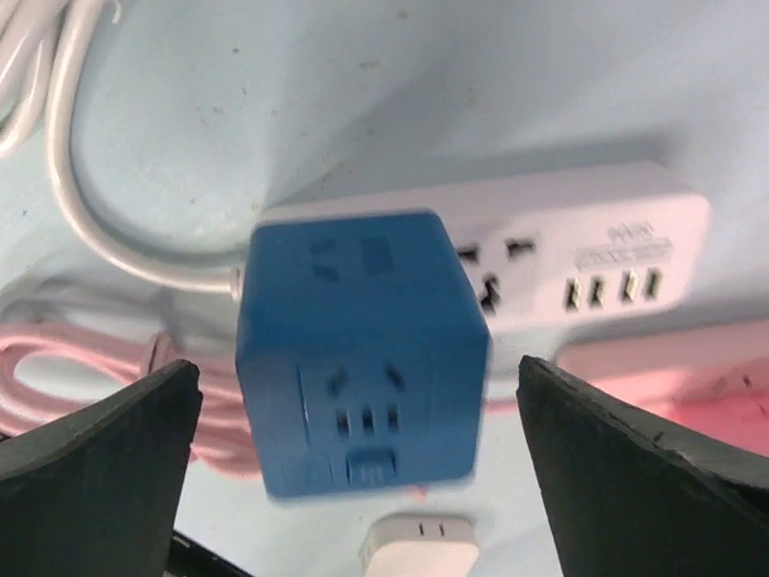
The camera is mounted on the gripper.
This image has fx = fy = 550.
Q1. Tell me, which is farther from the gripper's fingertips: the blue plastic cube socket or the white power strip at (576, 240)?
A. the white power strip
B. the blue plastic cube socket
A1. A

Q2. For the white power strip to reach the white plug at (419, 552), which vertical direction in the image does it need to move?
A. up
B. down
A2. B

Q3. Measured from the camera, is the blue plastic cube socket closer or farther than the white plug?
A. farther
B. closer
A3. B

